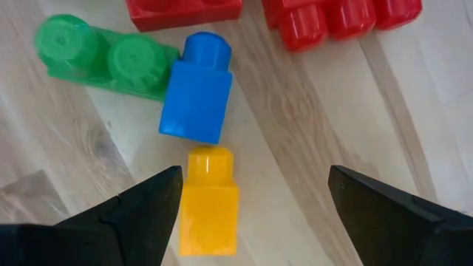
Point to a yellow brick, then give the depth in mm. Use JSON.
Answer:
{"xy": [209, 199], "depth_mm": 125}

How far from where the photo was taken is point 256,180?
16.0cm

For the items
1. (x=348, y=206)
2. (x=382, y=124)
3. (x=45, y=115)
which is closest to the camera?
(x=348, y=206)

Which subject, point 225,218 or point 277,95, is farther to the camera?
point 277,95

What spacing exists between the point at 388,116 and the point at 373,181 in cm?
10.6

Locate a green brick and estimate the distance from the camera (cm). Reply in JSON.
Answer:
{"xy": [104, 54], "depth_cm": 11.6}

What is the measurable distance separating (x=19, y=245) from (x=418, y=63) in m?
0.23

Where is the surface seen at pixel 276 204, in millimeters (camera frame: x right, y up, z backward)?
(26, -47, -163)

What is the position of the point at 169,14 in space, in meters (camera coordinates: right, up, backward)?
(-0.036, 0.064, -0.126)

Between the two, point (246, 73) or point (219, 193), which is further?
point (246, 73)

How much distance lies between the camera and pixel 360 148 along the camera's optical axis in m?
0.17

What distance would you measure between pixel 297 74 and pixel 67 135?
15.0 cm

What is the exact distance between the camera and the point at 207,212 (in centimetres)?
12.4

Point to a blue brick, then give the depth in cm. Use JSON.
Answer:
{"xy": [196, 88], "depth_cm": 12.0}

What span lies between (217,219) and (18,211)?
0.395 feet

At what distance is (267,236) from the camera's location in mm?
163

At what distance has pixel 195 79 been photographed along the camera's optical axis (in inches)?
4.71

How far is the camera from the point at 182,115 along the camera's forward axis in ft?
0.39

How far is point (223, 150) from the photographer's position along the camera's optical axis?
5.23 inches

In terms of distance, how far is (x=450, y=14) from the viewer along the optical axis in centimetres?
17.6
